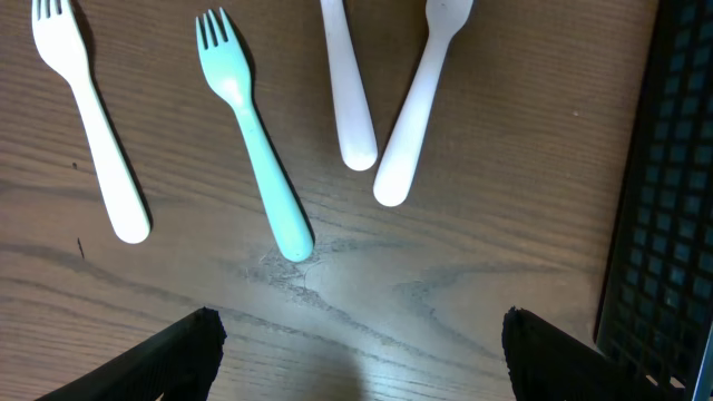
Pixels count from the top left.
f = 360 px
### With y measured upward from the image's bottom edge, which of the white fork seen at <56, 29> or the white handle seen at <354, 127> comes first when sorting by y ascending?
The white handle.

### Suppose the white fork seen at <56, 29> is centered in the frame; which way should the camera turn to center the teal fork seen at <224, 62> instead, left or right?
Right.

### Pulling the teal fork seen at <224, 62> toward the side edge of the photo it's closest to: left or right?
Left.

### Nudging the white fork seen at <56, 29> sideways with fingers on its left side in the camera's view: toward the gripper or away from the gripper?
Toward the gripper.

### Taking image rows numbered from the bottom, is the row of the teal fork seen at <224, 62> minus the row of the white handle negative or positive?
Positive.

